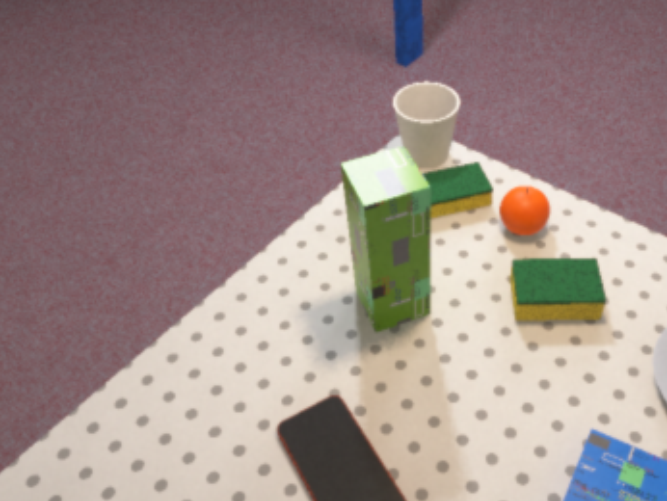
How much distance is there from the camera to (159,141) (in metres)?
2.244

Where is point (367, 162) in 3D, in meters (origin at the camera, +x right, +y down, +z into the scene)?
(0.034, -0.087, 0.727)

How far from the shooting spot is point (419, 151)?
986 millimetres

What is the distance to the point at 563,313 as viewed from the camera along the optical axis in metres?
0.806

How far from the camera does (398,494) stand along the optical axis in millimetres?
696

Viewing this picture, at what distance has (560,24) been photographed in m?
2.507

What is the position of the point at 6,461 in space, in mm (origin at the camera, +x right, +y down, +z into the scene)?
(-653, 426, 1578)

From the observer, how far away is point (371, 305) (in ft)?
2.649

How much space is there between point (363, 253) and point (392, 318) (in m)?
0.106

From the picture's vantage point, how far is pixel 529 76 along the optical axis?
2.313 m

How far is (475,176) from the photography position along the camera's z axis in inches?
37.37

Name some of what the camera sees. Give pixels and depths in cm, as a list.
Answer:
- sponge (558,290): 80.2 cm
- phone (344,474): 71.5 cm

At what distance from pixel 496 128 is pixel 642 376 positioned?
1.490 metres
